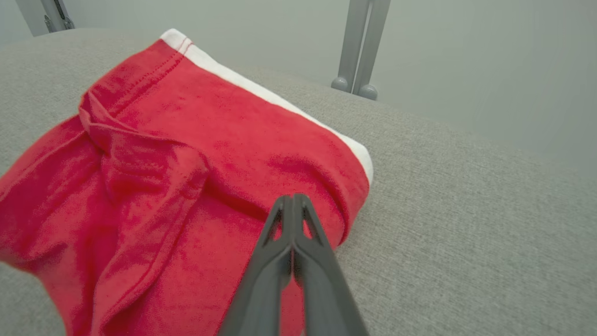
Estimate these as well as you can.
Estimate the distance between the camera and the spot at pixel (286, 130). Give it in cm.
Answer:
15.0
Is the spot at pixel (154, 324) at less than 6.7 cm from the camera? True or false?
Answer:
False
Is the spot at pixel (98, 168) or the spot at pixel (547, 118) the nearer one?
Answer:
spot at pixel (98, 168)
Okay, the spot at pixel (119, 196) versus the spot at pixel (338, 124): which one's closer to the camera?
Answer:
spot at pixel (119, 196)
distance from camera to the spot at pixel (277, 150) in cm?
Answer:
14.0
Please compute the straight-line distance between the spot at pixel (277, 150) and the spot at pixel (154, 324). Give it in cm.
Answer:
8.8
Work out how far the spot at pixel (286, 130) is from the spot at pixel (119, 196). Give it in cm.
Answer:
8.5
